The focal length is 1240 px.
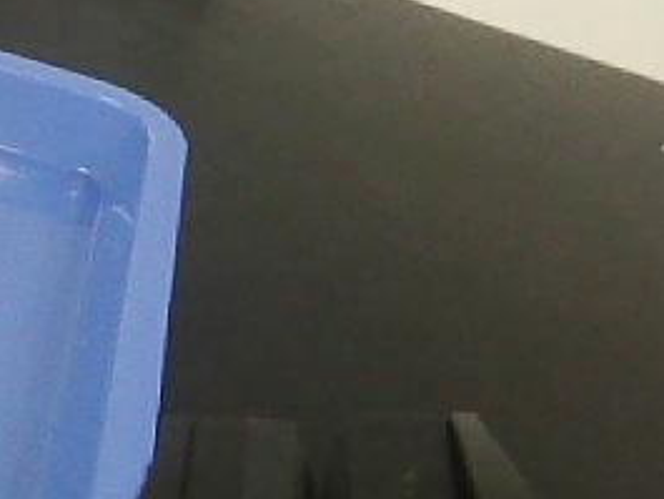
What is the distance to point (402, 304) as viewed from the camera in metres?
0.49

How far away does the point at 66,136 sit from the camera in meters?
0.47

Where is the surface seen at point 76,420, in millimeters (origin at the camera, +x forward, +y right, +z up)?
(350, -71, -48)

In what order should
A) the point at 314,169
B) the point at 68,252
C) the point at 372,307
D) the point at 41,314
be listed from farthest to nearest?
the point at 314,169 > the point at 372,307 > the point at 68,252 > the point at 41,314

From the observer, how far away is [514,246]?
564 mm

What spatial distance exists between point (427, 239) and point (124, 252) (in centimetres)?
16.7

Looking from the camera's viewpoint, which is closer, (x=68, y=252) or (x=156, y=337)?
(x=156, y=337)

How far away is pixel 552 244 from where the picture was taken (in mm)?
579

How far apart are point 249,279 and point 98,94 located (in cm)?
9.2

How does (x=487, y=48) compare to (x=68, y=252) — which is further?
(x=487, y=48)

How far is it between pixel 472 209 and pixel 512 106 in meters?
0.15

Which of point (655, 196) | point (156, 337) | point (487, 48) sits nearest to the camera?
point (156, 337)

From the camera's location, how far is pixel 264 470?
0.10m

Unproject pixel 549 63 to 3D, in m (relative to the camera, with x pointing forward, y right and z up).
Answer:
(0.798, 0.141, 0.120)

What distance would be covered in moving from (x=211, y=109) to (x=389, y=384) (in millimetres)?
192

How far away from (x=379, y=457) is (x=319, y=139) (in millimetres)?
488

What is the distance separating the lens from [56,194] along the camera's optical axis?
464mm

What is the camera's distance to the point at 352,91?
651 millimetres

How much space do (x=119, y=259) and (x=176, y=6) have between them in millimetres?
287

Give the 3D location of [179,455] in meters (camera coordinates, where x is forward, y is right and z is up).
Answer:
(0.107, -0.013, -0.017)

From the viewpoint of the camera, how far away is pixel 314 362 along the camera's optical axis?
0.43m

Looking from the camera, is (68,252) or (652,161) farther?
(652,161)

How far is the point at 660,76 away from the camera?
2.799ft
